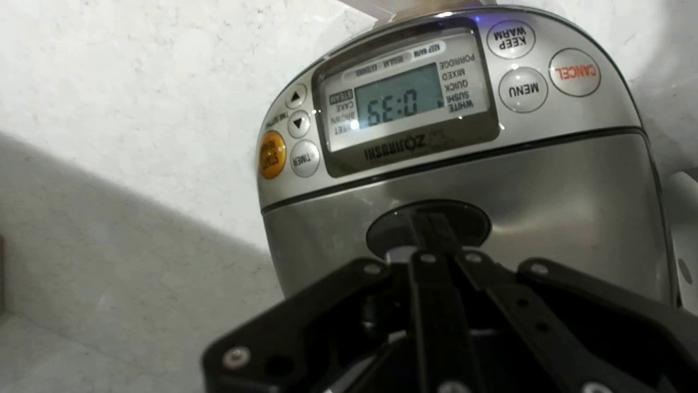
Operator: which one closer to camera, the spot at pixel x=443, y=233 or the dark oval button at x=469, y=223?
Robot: The spot at pixel x=443, y=233.
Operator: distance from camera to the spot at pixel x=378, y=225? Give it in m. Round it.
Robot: Approx. 0.20 meters.
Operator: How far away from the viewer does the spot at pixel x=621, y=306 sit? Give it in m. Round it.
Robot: Approx. 0.10 meters.
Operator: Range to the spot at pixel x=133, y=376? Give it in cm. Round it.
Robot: Approx. 65 centimeters.
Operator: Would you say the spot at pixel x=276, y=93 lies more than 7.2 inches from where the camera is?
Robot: Yes.
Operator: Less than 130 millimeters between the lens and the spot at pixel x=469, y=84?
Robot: No.
